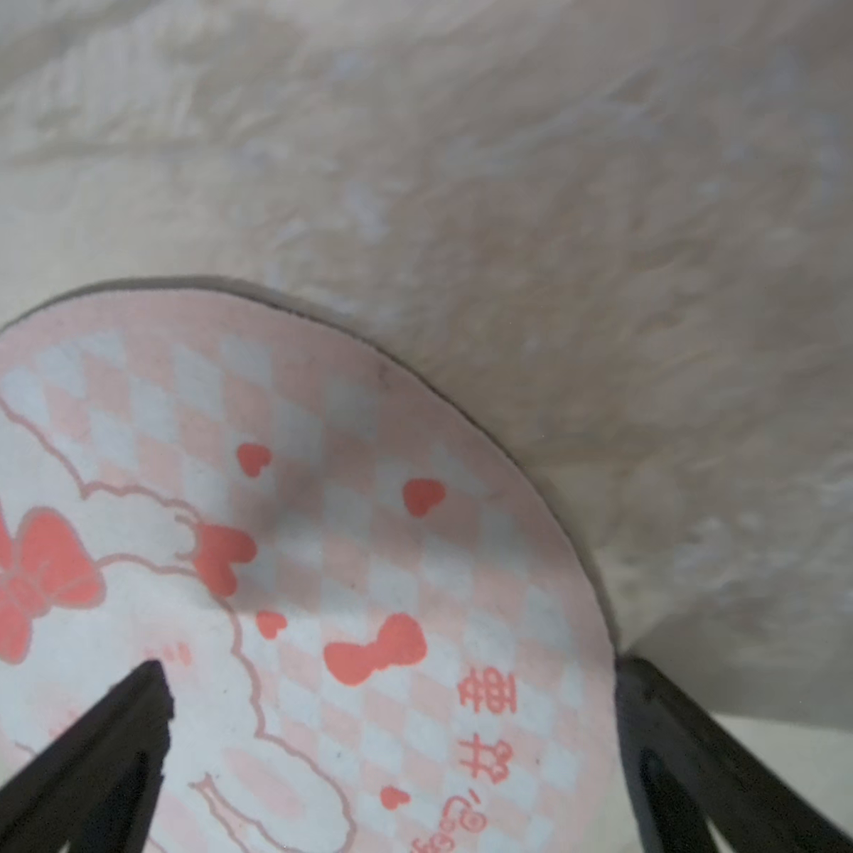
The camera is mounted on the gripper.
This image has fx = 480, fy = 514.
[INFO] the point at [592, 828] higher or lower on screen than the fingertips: lower
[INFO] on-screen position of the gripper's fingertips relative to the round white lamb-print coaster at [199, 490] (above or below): below
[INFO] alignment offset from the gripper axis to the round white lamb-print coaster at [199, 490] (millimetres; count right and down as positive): -41, -32
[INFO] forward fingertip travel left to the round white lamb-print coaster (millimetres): 20
